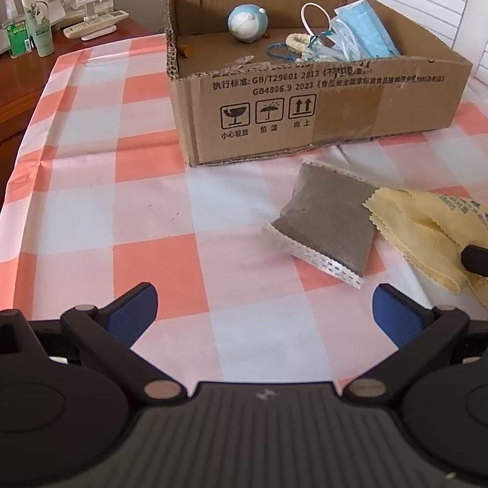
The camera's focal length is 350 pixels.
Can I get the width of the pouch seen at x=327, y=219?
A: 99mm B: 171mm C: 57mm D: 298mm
C: 57mm
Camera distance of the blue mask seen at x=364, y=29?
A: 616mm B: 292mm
B: 292mm
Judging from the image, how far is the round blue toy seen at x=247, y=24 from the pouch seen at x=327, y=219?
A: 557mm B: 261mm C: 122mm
B: 261mm
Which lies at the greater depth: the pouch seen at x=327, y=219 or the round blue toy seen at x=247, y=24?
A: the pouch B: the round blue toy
B: the round blue toy
